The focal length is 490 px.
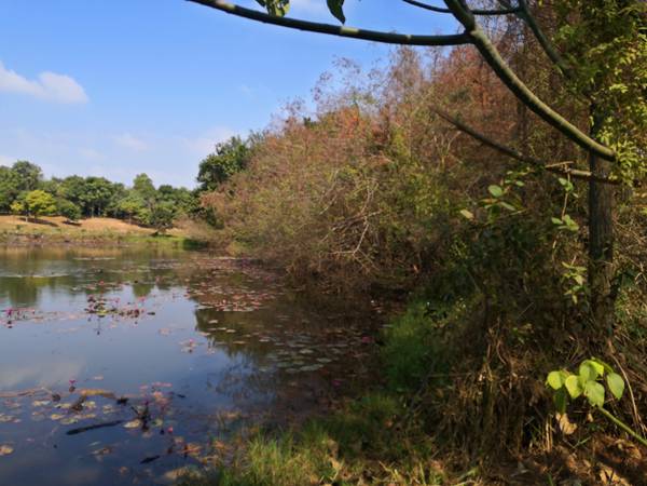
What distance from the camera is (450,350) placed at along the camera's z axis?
4512mm

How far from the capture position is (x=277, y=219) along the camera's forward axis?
52.7 feet

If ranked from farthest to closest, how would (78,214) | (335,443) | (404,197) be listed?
(78,214) > (404,197) > (335,443)

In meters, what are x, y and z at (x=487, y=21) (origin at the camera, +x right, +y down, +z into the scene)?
(2.82, -3.80, 8.41)

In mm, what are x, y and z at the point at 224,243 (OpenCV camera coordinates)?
(-7373, 40, 36656)

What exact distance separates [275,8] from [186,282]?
58.5 ft

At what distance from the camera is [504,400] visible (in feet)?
12.9

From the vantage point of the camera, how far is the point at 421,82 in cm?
1245

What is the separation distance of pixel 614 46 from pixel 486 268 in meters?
1.82

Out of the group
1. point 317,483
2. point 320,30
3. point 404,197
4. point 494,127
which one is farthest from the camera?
point 404,197

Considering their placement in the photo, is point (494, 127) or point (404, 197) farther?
point (404, 197)

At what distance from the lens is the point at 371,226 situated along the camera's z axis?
38.0 feet

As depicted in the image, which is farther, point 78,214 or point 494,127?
point 78,214

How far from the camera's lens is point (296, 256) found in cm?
1520

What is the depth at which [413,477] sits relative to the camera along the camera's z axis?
11.9 feet

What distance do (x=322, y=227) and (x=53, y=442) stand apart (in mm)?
8561

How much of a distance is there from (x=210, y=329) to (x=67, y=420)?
16.2 ft

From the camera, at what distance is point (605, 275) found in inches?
156

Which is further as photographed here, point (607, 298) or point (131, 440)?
point (131, 440)

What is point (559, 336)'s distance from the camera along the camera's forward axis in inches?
153

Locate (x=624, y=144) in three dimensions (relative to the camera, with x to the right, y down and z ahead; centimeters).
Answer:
(160, -52, 261)

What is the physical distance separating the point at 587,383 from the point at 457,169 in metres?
8.11

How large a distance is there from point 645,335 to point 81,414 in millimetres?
5955
